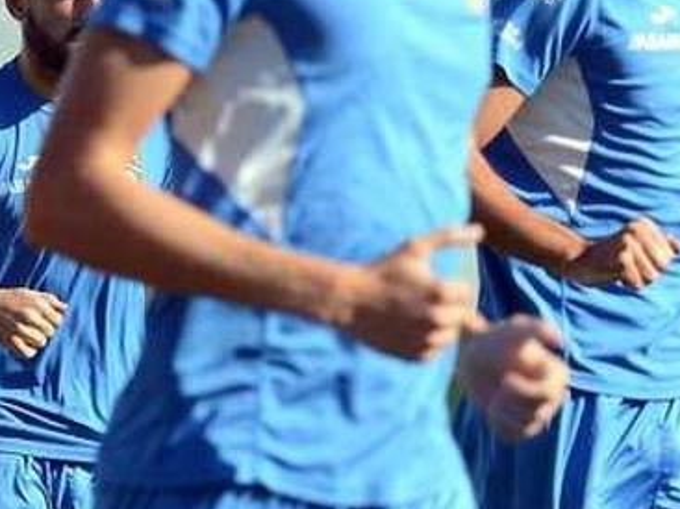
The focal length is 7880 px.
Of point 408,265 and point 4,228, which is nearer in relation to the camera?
point 408,265

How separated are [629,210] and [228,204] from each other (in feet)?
16.6

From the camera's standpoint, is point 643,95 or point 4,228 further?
point 4,228

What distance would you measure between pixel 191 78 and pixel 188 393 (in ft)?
1.29

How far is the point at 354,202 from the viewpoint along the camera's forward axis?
9583 millimetres

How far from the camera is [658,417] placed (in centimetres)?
1470

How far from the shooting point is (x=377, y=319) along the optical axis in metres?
9.17

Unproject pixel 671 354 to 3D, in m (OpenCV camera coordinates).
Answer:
(0.62, 0.19, 14.80)

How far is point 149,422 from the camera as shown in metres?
9.63

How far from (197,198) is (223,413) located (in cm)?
28

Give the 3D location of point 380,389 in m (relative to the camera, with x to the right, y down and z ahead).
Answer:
(0.05, 0.17, 9.69)

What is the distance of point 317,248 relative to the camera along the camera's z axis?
955cm

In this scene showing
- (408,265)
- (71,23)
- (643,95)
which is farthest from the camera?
(71,23)

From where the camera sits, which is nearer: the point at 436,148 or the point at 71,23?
the point at 436,148

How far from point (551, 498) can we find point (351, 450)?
5019 mm

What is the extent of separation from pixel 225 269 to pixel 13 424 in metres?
8.61

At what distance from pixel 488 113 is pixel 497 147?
20.1 inches

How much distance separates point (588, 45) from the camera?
14.5 m

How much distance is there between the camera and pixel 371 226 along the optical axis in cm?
961

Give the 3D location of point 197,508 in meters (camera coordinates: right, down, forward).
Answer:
(-0.17, 0.31, 9.51)

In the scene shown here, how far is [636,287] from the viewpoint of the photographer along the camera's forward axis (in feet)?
44.2

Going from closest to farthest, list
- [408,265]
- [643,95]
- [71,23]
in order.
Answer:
[408,265], [643,95], [71,23]

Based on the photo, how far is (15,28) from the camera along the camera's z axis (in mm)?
41166
